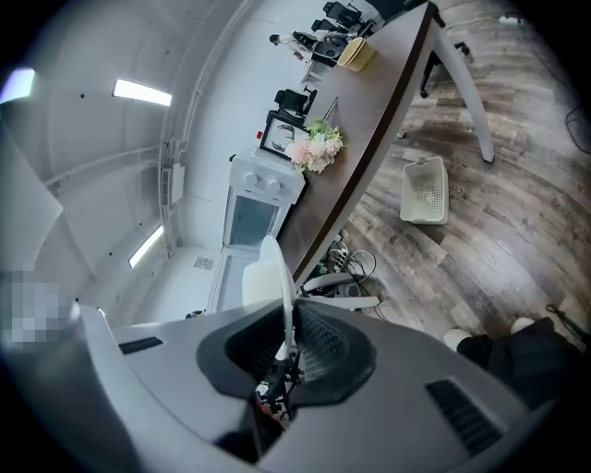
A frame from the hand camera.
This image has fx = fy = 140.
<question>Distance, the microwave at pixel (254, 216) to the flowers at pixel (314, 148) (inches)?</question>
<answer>15.1 inches</answer>
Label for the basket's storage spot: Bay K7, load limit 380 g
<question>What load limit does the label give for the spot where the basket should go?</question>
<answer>The label gives a load limit of 380 g.</answer>
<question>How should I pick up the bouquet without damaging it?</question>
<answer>Gently, by the stems</answer>
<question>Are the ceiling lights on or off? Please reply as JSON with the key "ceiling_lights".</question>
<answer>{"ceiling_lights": "on"}</answer>
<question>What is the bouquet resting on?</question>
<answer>The bouquet is resting on the brown tabletop.</answer>
